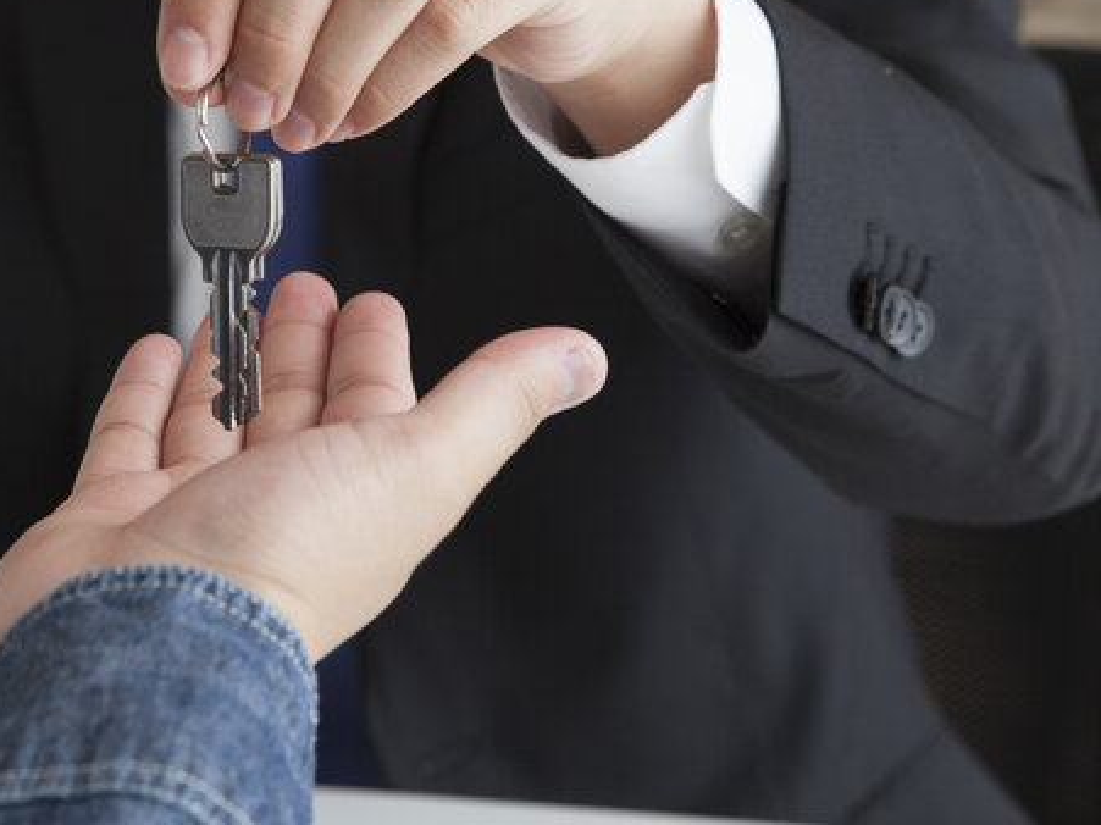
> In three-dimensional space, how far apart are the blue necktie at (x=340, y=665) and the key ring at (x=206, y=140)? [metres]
0.351 metres
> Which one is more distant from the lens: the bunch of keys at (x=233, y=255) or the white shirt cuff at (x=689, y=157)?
the white shirt cuff
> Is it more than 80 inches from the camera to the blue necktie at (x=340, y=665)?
no
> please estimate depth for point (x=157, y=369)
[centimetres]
53.6 centimetres
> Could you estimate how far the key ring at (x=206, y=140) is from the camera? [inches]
19.5 inches
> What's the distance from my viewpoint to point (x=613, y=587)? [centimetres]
85.7 centimetres
